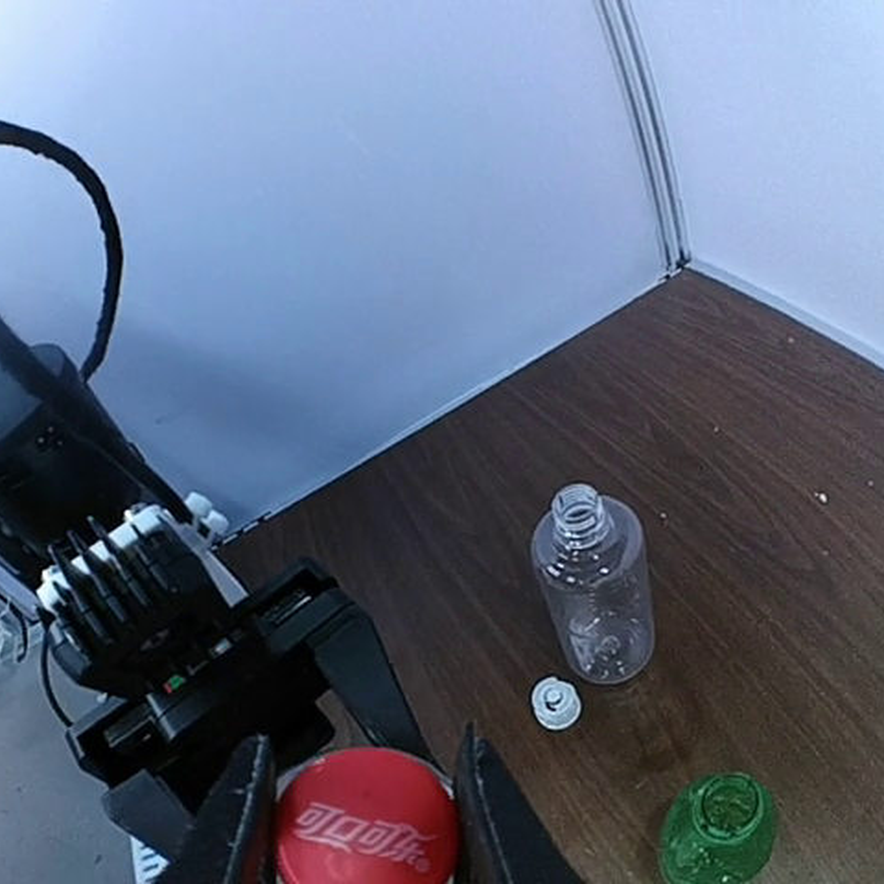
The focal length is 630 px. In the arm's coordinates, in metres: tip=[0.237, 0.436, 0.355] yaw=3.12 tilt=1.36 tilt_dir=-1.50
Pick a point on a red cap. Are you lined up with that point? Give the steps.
Red cap: at (367, 814)
Spot straight below the gripper: (363, 773)
Offset right in the image: about 0.005 m
Offset up in the image: about -0.011 m
Image right, in the arm's axes = (cos(yaw), sin(yaw)) = (cos(3.12), sin(3.12)) = (-1.000, 0.022)
Image up, in the arm's axes = (-sin(yaw), cos(yaw)) = (-0.022, -1.000)
Move = offset right * image right + offset up * image up = 0.005 * (-1.000, 0.022) + (-0.011) * (-0.022, -1.000) = (-0.005, 0.011) m
Goal = tip + move = (0.237, 0.436) + (-0.005, 0.011) = (0.232, 0.447) m
Length of the move = sqrt((-0.005)^2 + 0.011^2) = 0.012 m
Lined up (within 0.02 m)? 0.012 < 0.02, so yes
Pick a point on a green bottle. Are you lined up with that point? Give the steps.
Green bottle: at (719, 833)
Spot straight below the gripper: (363, 773)
Offset right in the image: about 0.074 m
Offset up in the image: about 0.014 m, ignoring height (the point only appears below the landing spot because of the viewpoint)
Image right, in the arm's axes = (cos(yaw), sin(yaw)) = (cos(3.12), sin(3.12)) = (-1.000, 0.022)
Image up, in the arm's axes = (-sin(yaw), cos(yaw)) = (-0.022, -1.000)
Move = offset right * image right + offset up * image up = 0.074 * (-1.000, 0.022) + 0.014 * (-0.022, -1.000) = (-0.074, -0.012) m
Goal = tip + move = (0.237, 0.436) + (-0.074, -0.012) = (0.163, 0.424) m
Length of the move = sqrt((-0.074)^2 + (-0.012)^2) = 0.075 m
Lined up (within 0.02 m)? 0.075 >= 0.02, so no
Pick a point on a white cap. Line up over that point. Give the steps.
White cap: at (555, 698)
Spot straight below the gripper: (363, 773)
Offset right in the image: about 0.009 m
Offset up in the image: about 0.163 m
Image right, in the arm's axes = (cos(yaw), sin(yaw)) = (cos(3.12), sin(3.12)) = (-1.000, 0.022)
Image up, in the arm's axes = (-sin(yaw), cos(yaw)) = (-0.022, -1.000)
Move = offset right * image right + offset up * image up = 0.009 * (-1.000, 0.022) + 0.163 * (-0.022, -1.000) = (-0.013, -0.163) m
Goal = tip + move = (0.237, 0.436) + (-0.013, -0.163) = (0.224, 0.273) m
Length of the move = sqrt((-0.013)^2 + (-0.163)^2) = 0.164 m
Lined up before the move (within 0.02 m)? 0.164 >= 0.02, so no
